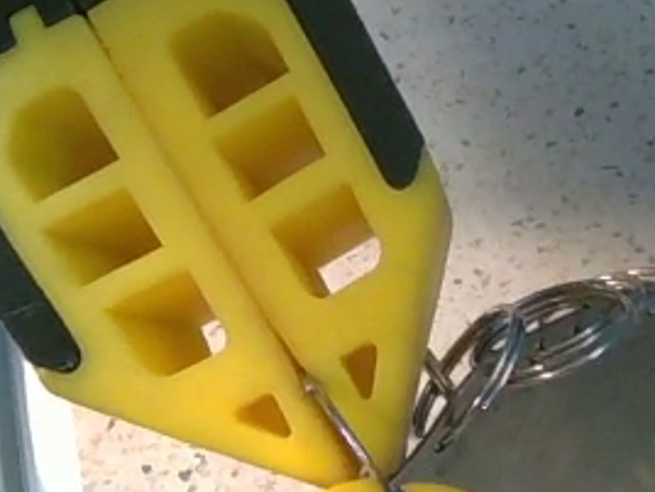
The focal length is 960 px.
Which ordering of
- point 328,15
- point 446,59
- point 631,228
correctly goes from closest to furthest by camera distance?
point 328,15 < point 631,228 < point 446,59

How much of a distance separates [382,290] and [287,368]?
0.045 feet

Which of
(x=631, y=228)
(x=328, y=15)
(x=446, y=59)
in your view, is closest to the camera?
(x=328, y=15)

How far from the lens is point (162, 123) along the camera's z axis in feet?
0.341

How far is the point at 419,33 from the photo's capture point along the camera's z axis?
0.353 m

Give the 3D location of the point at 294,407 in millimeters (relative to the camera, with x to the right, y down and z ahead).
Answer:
(-4, 18, 110)

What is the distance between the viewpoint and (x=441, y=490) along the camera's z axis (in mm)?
89

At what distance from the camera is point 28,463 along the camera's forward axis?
0.311 m

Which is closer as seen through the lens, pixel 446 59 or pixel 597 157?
pixel 597 157

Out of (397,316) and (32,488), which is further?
(32,488)

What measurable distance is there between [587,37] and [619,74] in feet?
0.067

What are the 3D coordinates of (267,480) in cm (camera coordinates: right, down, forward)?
(-1.7, 6.7, 28.1)

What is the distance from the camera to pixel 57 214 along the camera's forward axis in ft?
0.344

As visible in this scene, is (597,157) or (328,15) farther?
(597,157)

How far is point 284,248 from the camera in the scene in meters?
0.108

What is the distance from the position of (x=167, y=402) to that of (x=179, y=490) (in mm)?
187

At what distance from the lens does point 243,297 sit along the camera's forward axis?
0.107 m

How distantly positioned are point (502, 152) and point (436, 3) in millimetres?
76

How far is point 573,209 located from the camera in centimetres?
30.0

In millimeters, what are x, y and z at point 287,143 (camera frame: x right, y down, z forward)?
(-4, -12, 108)

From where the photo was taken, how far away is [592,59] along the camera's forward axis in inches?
12.87

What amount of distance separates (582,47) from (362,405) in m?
0.252
